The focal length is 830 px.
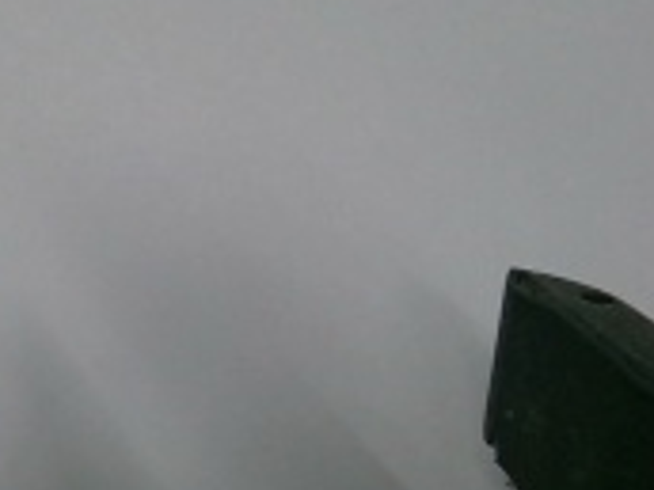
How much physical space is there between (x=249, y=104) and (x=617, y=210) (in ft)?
0.222

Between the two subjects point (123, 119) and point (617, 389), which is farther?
point (123, 119)

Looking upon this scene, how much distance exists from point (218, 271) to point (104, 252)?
2.0 cm

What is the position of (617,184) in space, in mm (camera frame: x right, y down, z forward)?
(50, -11, 159)

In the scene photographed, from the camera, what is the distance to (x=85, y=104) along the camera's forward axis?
15.7 cm

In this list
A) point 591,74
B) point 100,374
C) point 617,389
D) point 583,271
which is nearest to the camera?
point 617,389

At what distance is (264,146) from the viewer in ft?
0.510

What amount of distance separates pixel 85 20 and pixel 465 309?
9.8 cm

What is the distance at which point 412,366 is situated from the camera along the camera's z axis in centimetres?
13.3

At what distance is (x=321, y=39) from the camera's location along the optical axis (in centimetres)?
17.3

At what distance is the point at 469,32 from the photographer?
7.04 inches

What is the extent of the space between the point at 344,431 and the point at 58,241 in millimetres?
58

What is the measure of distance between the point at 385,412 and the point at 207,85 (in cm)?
7.4

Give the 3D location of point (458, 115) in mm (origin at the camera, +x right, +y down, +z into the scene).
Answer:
(24, -24, 165)

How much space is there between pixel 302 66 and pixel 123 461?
0.088 metres

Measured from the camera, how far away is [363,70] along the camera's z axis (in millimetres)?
169

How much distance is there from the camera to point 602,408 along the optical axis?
0.083 meters

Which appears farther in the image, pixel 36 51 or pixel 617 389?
pixel 36 51

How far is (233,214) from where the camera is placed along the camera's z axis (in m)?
0.145

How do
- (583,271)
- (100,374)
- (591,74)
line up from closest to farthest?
(100,374)
(583,271)
(591,74)

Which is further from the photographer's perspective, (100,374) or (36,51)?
(36,51)

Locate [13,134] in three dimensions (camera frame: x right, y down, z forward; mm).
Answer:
(-60, -21, 151)

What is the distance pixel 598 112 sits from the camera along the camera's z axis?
0.554ft
